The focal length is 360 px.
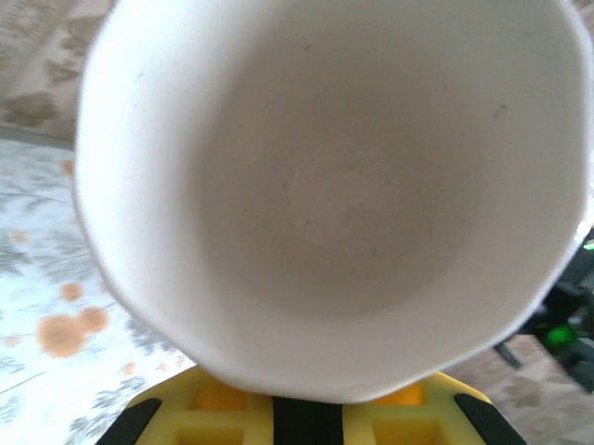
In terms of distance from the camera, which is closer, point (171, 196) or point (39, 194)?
point (171, 196)

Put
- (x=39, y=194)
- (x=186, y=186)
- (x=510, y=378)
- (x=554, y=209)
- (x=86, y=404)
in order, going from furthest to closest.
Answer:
1. (x=510, y=378)
2. (x=39, y=194)
3. (x=86, y=404)
4. (x=186, y=186)
5. (x=554, y=209)

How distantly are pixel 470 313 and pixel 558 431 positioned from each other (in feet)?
2.878

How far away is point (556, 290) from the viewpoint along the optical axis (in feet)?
1.093

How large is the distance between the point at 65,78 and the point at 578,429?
1.049 metres

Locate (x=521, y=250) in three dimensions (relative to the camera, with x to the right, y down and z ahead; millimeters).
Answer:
(39, 5, 63)

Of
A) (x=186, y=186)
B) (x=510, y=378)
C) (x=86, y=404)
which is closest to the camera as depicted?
(x=186, y=186)

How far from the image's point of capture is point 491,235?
73 millimetres

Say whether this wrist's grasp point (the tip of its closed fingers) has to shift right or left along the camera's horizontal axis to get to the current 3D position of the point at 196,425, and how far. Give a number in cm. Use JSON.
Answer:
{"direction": "left", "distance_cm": 1.8}

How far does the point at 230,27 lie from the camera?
0.069m

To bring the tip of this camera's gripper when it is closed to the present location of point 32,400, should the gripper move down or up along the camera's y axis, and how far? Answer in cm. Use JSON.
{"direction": "down", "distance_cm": 11.6}

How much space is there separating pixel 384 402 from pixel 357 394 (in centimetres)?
1.1

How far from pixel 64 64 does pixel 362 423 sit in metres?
0.570

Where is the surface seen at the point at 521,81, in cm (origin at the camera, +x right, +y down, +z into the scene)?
(3.8, -2.5, 6.2)

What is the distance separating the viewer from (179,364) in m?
0.453

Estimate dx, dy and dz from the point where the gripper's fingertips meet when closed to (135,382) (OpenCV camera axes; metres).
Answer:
(-0.181, 0.139, 0.296)

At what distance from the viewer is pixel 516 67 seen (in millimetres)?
62

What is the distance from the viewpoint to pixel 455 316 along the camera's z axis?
2.55 inches

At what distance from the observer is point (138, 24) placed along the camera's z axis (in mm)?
62

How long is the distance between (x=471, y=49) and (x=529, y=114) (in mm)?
16

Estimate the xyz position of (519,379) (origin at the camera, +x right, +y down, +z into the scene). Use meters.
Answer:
(0.429, 0.307, 0.700)

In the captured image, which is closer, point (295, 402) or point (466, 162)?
point (295, 402)

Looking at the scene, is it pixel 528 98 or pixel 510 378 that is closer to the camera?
pixel 528 98

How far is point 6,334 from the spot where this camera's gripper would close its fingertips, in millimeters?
351

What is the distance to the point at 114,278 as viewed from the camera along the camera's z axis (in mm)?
62

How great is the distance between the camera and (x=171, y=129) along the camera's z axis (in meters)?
0.074

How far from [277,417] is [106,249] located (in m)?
0.040
